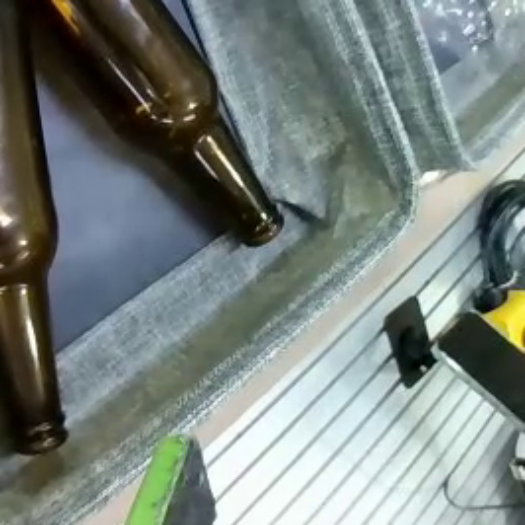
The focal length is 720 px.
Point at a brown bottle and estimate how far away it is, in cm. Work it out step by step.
Pixel: (147, 77)
Edge pixels: (107, 115), (195, 52)
Size in pixels = sqrt((195 - 107)^2 + (115 - 52)^2) = 108 px
True size ≈ 5.1 cm
Depth = focal length * true size / size in pixels = 720 * 5.1 / 108 = 34.0 cm
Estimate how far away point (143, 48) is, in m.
0.31
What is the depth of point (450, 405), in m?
0.79
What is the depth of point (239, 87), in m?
0.39
